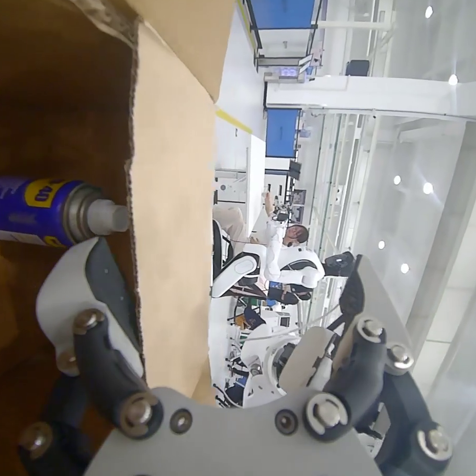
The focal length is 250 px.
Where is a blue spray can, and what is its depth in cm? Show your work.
Position in the image: (23, 212)
Edges: (41, 245), (44, 178)
Apparent size = √((44 - 41)² + (245 - 178)²) = 67 px
Physical size ≈ 4.1 cm
Depth = focal length · physical size / apparent size = 250 · 4.1 / 67 = 15.3 cm
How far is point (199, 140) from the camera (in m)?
0.162
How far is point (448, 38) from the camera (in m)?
4.525
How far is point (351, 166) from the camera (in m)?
6.610
